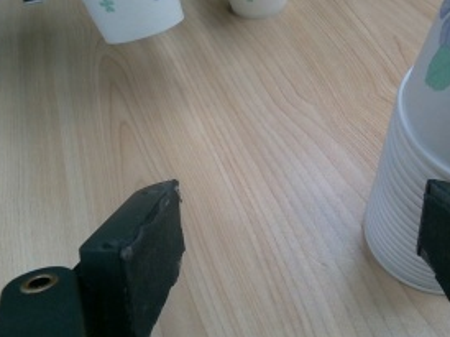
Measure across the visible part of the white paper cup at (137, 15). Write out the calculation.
Real size ≈ 5.5 cm
Edges: (91, 15), (183, 15)
Apparent size = 183 - 91 = 92 px
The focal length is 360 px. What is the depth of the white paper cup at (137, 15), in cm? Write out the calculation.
Distance = focal length · real size / apparent size = 360 · 5.5 / 92 = 21.5 cm
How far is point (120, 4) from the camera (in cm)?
20.4
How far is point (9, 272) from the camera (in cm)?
20.7
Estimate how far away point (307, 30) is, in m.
0.303
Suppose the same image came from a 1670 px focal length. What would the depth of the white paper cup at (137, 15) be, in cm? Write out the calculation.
Distance = focal length · real size / apparent size = 1670 · 5.5 / 92 = 99.8 cm
